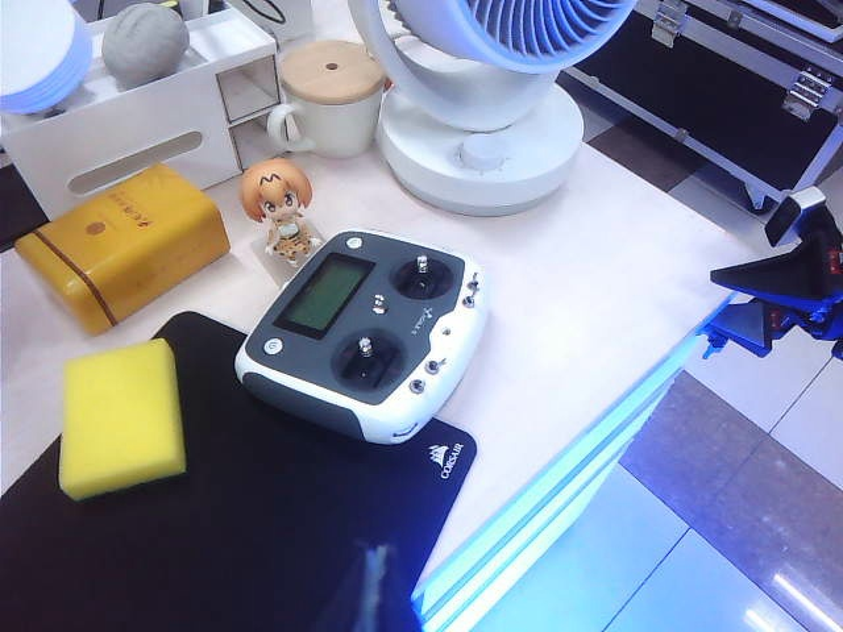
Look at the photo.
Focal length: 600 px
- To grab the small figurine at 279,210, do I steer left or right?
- Left
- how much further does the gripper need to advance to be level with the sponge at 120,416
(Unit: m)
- About 0.255 m
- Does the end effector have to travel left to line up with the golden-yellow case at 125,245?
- Yes
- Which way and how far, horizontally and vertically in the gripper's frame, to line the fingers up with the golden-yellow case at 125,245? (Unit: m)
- 0.232 m to the left / 0.097 m down
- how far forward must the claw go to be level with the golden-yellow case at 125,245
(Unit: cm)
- About 36.6 cm
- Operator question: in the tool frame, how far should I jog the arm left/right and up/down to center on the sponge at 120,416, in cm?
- 20.3 cm to the left / 17.5 cm down
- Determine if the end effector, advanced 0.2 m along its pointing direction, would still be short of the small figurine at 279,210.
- Yes
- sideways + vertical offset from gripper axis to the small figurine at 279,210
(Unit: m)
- 0.118 m to the left / 0.078 m down
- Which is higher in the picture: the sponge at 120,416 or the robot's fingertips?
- The sponge at 120,416
